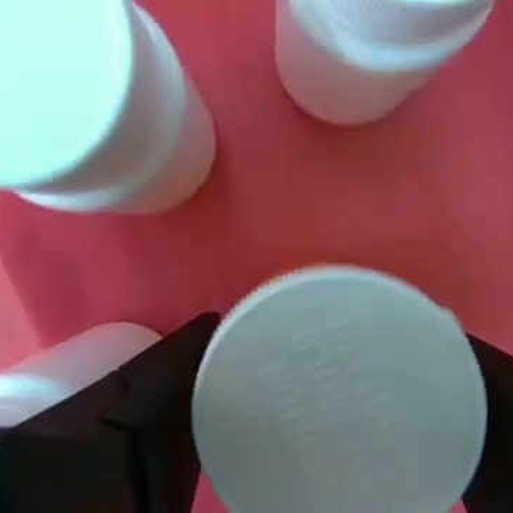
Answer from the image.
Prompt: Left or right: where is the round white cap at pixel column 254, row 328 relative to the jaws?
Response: left

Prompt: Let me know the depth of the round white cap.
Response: 7.0 centimeters

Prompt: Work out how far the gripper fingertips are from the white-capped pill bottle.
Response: 3.8 centimeters

